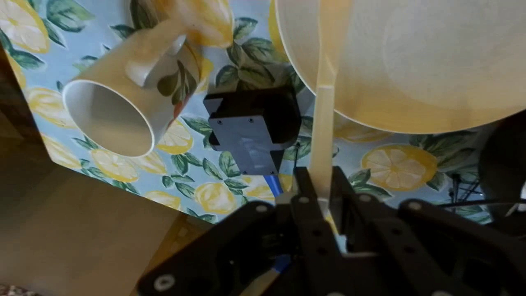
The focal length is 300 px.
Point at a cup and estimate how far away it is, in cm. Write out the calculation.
Location: (117, 115)
Edges: (85, 134), (192, 54)
Size in the image = √((192 − 85)² + (134 − 54)²) = 134 px
Real size ≈ 12.8 cm
Depth = focal length × real size / size in the image = 300 × 12.8 / 134 = 28.7 cm
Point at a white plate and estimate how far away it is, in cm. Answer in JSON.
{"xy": [432, 77], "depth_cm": 24.2}
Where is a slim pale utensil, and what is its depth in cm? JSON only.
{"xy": [322, 144], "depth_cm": 16.0}
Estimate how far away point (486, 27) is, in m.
0.212
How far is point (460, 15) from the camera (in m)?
0.212
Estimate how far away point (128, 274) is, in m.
1.143
